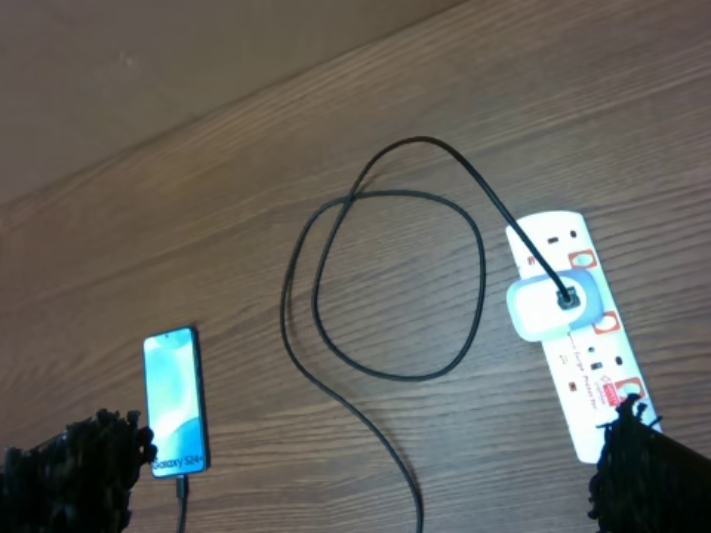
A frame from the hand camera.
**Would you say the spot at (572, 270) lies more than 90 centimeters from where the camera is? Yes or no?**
No.

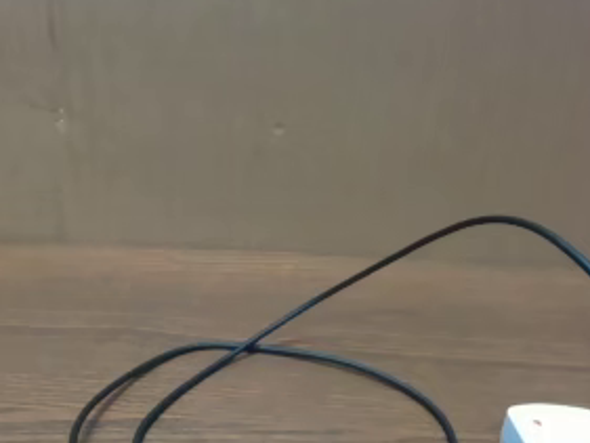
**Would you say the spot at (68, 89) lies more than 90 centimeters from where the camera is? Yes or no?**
No.

